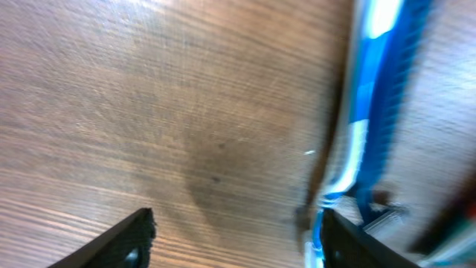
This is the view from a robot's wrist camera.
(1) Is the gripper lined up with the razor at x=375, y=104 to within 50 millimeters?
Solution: No.
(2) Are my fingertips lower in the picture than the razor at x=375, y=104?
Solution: Yes.
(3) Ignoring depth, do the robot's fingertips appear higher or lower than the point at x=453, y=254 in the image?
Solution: In the image, the robot's fingertips appear higher than the point at x=453, y=254.
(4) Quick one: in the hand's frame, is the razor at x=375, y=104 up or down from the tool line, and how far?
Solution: The up/down offset of the razor at x=375, y=104 from the tool axis, in the gripper's frame, is 41 millimeters up.
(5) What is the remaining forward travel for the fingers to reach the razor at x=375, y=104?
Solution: Depth-wise, along the approach, the razor at x=375, y=104 lies in front of the fingers by 21 millimeters.
